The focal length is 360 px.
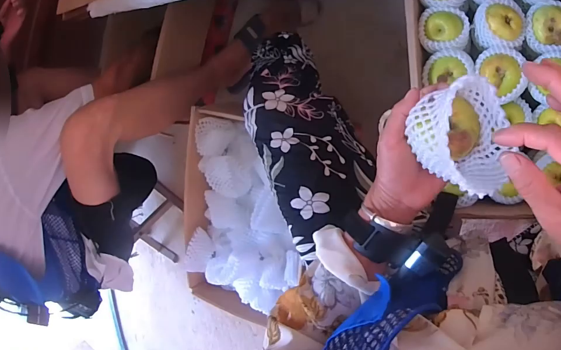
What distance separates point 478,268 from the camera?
310mm

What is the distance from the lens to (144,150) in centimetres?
110.2

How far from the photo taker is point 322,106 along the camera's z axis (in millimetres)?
516

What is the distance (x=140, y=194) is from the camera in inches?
31.84

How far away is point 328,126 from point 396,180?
215 mm

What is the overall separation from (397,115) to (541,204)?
0.15 m

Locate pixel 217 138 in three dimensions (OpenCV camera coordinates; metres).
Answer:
(-0.127, -0.069, 0.698)

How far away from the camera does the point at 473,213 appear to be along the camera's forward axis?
17.89 inches

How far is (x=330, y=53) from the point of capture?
0.83 metres

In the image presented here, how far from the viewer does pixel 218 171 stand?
2.189 feet

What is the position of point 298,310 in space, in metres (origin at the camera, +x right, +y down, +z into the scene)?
(0.012, 0.134, 0.342)

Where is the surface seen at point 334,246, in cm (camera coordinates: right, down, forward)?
(5.0, 6.8, 33.2)

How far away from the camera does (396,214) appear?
1.029ft

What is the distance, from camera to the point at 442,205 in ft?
1.53
